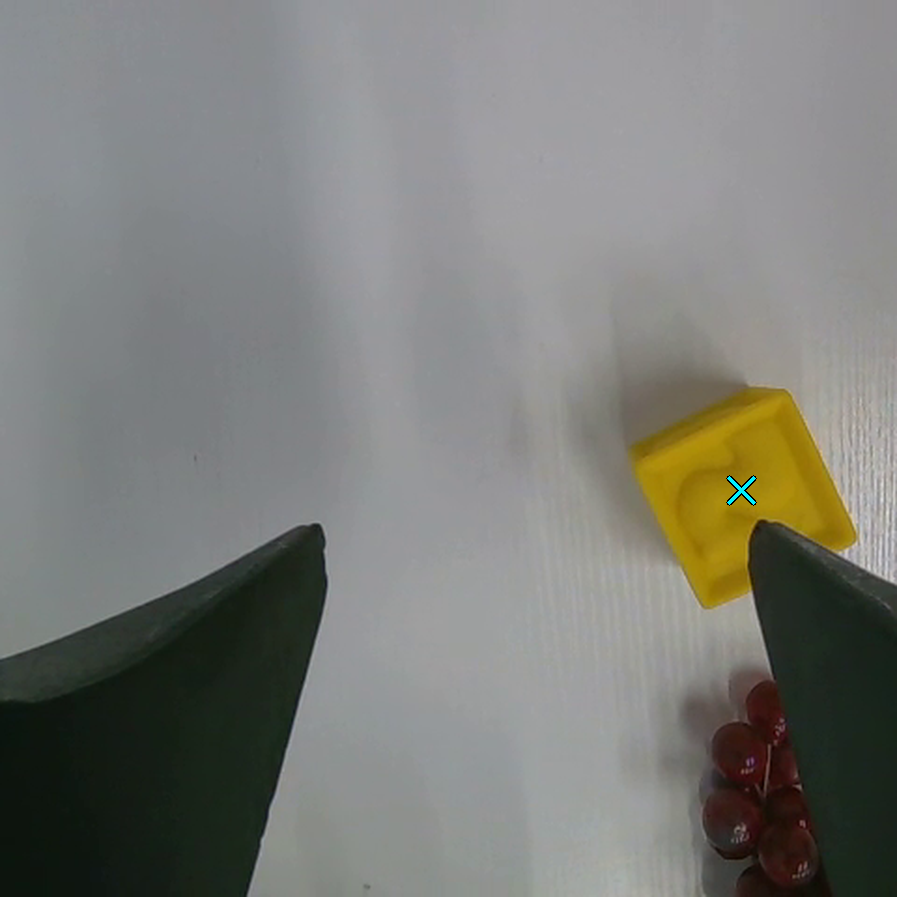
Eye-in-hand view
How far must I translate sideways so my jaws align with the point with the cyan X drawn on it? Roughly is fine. Relative to the jaws, the side-to-side position of the point with the cyan X drawn on it is 6 centimeters to the right.
